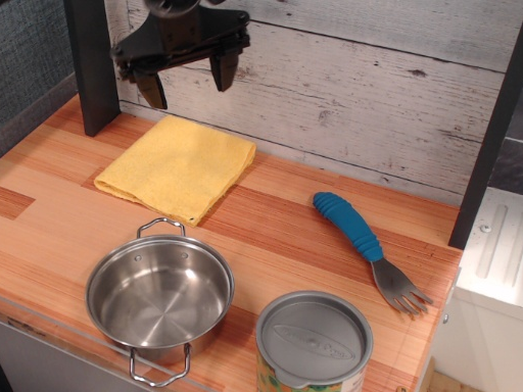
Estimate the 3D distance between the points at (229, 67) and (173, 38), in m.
0.06
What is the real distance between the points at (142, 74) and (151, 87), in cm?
1.7
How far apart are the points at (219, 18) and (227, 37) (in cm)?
1.5
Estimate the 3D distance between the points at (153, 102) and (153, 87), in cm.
2.2
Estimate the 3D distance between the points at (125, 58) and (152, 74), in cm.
2.5
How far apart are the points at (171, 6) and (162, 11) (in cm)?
0.6
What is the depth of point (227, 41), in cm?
45.8
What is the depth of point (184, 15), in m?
0.40
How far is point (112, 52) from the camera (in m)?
0.44
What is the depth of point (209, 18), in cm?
45.0
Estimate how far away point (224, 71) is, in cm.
47.8
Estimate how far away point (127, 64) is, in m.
0.46
